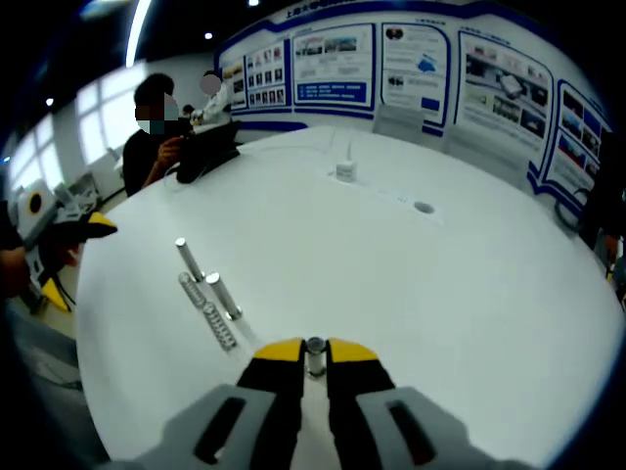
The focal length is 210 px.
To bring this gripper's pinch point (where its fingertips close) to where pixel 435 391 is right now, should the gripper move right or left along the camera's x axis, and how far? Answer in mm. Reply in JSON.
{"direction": "right", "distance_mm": 97}

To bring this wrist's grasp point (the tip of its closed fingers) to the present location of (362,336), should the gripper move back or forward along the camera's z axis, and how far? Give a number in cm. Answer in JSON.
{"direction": "forward", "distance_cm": 4.3}

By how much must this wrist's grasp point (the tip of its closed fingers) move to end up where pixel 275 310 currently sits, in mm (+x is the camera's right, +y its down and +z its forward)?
(-44, 5, 64)

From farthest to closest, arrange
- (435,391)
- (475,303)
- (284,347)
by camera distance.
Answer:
1. (475,303)
2. (435,391)
3. (284,347)

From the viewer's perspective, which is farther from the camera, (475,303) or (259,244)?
(259,244)

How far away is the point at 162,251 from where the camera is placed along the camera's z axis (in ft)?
0.839

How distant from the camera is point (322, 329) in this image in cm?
17.5

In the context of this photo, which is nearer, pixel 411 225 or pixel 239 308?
pixel 239 308

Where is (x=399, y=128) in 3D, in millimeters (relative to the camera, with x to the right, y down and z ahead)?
(732, -1001, 1511)

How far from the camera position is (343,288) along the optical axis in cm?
21.0

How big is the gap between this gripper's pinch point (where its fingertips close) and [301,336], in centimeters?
5.2

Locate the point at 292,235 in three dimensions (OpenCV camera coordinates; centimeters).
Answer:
(-3.2, -1.0, 27.9)

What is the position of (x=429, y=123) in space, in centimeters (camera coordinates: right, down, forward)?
(105.6, -110.4, 147.3)

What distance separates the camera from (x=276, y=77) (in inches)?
88.31

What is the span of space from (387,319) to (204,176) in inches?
21.18

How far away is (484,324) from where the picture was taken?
15.8cm

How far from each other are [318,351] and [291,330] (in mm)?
70

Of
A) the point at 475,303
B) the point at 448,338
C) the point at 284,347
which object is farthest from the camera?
the point at 475,303

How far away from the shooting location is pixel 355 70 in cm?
158.4

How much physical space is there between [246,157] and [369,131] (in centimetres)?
185.4

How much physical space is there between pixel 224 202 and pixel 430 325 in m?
0.380

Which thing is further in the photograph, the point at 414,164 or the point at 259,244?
the point at 414,164

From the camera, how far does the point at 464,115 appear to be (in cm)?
119.0

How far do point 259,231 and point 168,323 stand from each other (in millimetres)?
175

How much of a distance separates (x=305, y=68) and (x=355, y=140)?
216.6 centimetres

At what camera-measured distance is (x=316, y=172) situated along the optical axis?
1.472 feet

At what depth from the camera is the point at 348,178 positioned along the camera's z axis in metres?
0.396
